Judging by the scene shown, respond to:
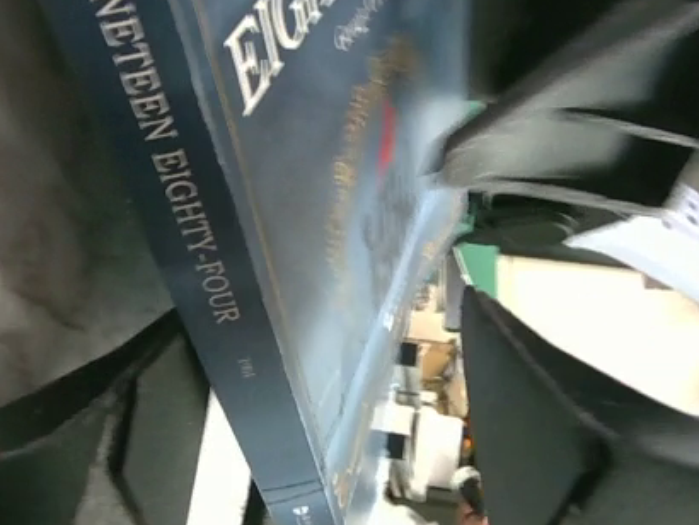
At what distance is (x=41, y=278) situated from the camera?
11.7 centimetres

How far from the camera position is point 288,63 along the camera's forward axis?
102 millimetres

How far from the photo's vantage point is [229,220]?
9.3 cm

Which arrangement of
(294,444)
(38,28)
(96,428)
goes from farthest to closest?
(294,444), (38,28), (96,428)

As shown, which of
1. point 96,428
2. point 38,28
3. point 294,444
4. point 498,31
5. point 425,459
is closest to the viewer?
point 96,428

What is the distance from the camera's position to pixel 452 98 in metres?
0.212

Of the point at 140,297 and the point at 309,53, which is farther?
the point at 140,297

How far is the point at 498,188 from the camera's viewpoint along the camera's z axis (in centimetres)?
17.8

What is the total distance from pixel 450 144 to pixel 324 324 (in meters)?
0.062

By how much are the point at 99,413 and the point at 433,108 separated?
13.8cm

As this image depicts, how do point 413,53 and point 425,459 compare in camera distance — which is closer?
point 413,53

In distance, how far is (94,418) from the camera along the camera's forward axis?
8.0 centimetres

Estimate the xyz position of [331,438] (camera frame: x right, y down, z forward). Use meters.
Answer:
(-0.004, 0.037, 0.142)

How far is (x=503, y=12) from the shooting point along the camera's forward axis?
0.222 meters

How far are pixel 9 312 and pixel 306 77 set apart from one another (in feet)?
0.205

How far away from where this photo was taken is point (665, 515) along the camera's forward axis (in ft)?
0.177

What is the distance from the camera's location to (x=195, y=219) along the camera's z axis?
0.093 metres

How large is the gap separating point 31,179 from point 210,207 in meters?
0.040

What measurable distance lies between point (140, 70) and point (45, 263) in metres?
0.054

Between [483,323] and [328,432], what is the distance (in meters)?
0.042

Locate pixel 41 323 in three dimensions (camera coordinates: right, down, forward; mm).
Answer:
(-55, 11, 119)

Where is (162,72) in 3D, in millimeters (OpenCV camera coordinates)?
(-22, -23, 78)

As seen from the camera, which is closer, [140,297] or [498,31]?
[140,297]
